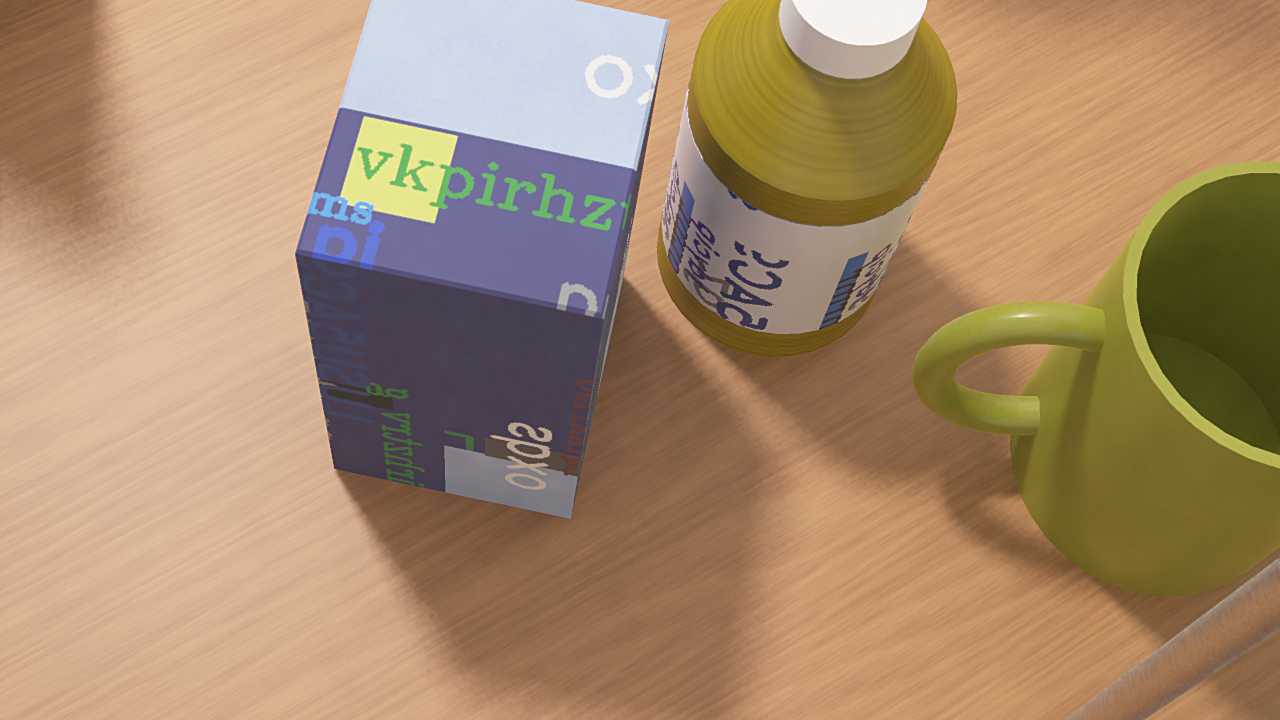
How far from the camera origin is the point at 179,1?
1.719 ft

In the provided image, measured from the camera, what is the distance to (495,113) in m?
0.376

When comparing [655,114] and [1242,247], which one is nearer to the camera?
[1242,247]

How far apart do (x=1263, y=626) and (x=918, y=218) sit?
213 mm

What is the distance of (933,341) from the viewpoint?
1.420 feet

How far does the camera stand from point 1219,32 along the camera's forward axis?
21.71 inches

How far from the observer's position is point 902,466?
1.594 ft

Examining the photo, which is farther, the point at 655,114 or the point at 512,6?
the point at 655,114

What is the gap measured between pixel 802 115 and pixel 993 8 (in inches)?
6.49

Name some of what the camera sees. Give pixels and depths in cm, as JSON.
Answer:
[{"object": "bottle", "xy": [800, 166], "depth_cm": 41.2}, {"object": "box", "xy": [477, 240], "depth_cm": 36.4}]

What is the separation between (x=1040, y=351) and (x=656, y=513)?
117 mm

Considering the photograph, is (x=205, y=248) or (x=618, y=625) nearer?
(x=618, y=625)

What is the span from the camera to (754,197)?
424 mm

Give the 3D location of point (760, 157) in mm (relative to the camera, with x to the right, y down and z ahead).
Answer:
(27, -45, 414)

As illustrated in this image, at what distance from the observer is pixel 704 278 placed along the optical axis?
0.471m

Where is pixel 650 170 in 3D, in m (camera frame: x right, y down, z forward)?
(0.003, -0.053, 0.515)

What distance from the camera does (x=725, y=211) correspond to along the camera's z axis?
43.7 cm

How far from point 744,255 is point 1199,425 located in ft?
0.378
